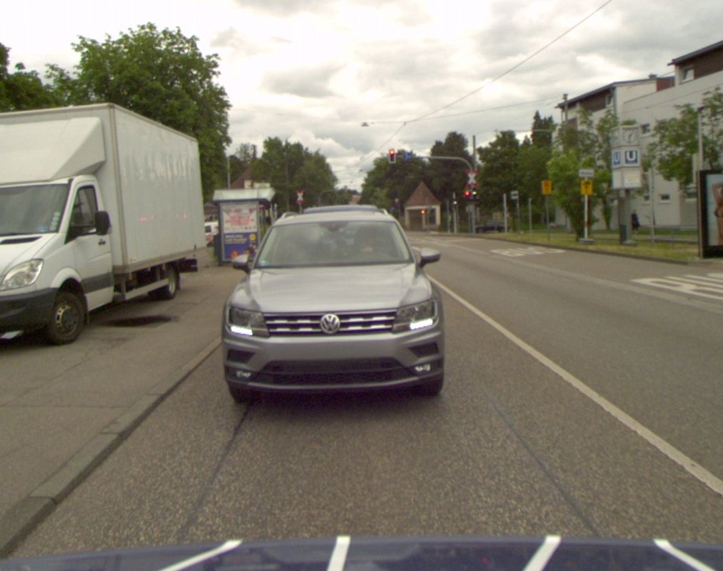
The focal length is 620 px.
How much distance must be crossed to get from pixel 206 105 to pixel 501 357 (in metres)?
47.8

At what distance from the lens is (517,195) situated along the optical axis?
58413mm

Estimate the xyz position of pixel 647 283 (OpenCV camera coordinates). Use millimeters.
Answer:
(6460, -101, 14360)

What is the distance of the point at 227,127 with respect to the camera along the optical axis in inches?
2003

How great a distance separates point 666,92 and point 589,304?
3664 cm

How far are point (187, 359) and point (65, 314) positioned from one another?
5.70ft

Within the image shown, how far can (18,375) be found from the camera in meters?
6.87

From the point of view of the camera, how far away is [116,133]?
929 centimetres

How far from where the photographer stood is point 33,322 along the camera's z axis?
730 centimetres

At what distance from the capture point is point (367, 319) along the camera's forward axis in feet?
15.3

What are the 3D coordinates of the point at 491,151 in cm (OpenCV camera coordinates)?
(1292, -1352, 6168)

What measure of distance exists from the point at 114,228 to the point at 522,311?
6810 mm

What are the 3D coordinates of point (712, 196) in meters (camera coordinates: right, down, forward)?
(9.04, -2.33, 16.18)

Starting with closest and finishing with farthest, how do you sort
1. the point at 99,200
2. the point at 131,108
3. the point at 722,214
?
the point at 99,200, the point at 722,214, the point at 131,108

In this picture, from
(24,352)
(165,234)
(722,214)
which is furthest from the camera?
(722,214)

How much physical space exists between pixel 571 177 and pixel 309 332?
24.5 metres

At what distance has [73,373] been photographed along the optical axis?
7.00 m

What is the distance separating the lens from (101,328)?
10186 millimetres

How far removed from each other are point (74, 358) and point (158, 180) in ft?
14.3

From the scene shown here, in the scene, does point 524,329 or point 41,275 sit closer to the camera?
point 41,275

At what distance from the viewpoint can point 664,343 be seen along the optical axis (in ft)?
26.5

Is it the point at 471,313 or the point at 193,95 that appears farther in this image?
the point at 193,95
